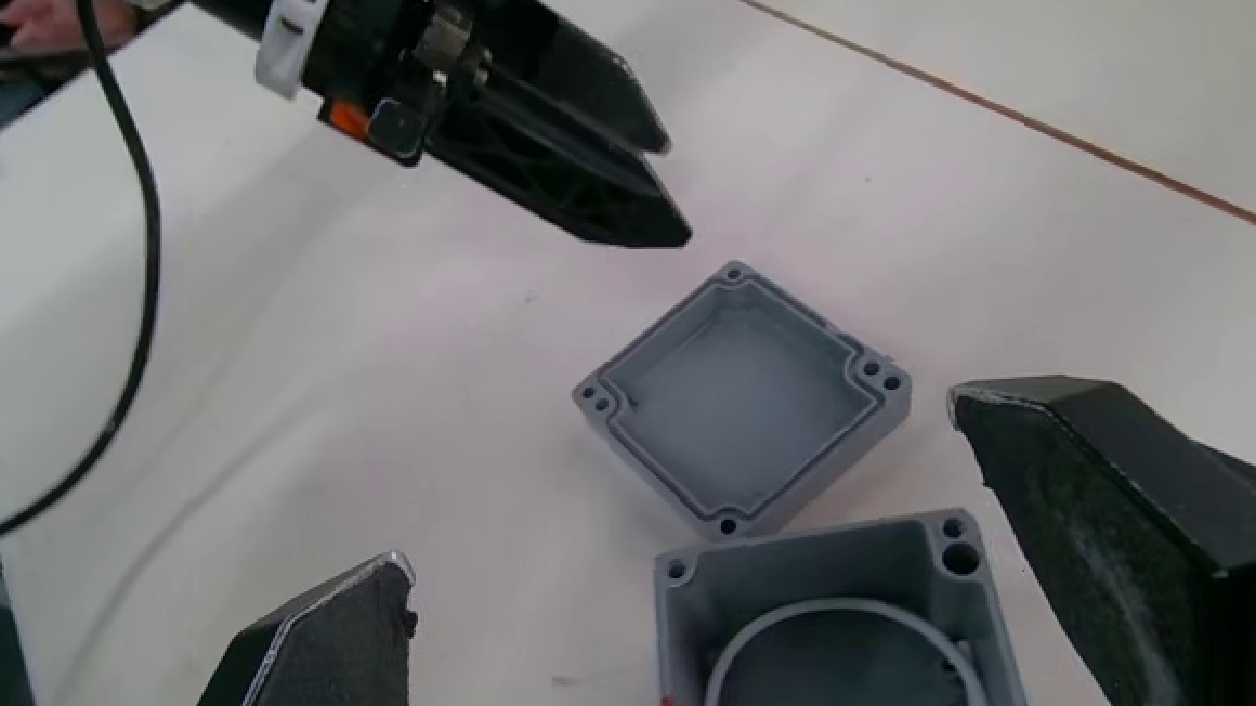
Please work out how wide the square grey plastic lid is. (Unit: centimeters) Tell me briefly.
Around 7.1 cm across.

At what distance from the camera does the square grey plastic lid appear, in centimeters? Tell me briefly.
Estimated at 24.7 cm.

